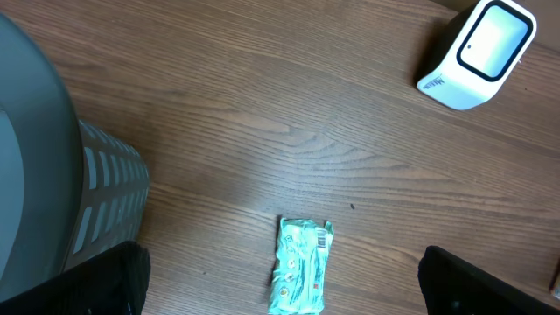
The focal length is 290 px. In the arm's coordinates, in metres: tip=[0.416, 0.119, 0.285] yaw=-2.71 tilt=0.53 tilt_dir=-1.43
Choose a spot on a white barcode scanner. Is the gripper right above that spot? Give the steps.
White barcode scanner: pixel (488, 35)
Going straight down, the gripper lands at: (243, 193)
Gap right in the picture ~ 0.300 m
Gap up in the picture ~ 0.205 m
Picture right, in the arm's axes = (cos(yaw), sin(yaw)) = (cos(-2.71), sin(-2.71)) = (-0.908, -0.418)
Picture up, in the arm's axes = (-sin(yaw), cos(yaw)) = (0.418, -0.908)
Move = gap right * picture right + gap up * picture up = 0.300 * (-0.908, -0.418) + 0.205 * (0.418, -0.908) = (-0.187, -0.312) m
Target = tip + move = (0.416, 0.119) + (-0.187, -0.312) = (0.229, -0.193) m
Distance to move = sqrt((-0.187)**2 + (-0.312)**2) = 0.364 m
Lined up (within 0.02 m)? 0.364 >= 0.02, so no
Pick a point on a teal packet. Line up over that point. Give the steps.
Teal packet: pixel (304, 237)
Going straight down, the gripper lands at: (243, 193)
Gap right in the picture ~ 0.078 m
Gap up in the picture ~ -0.056 m
Picture right, in the arm's axes = (cos(yaw), sin(yaw)) = (cos(-2.71), sin(-2.71)) = (-0.908, -0.418)
Picture up, in the arm's axes = (-sin(yaw), cos(yaw)) = (0.418, -0.908)
Move = gap right * picture right + gap up * picture up = 0.078 * (-0.908, -0.418) + (-0.056) * (0.418, -0.908) = (-0.094, 0.018) m
Target = tip + move = (0.416, 0.119) + (-0.094, 0.018) = (0.322, 0.137) m
Distance to move = sqrt((-0.094)**2 + 0.018**2) = 0.096 m
Lined up already (within 0.02 m)? 0.096 >= 0.02, so no
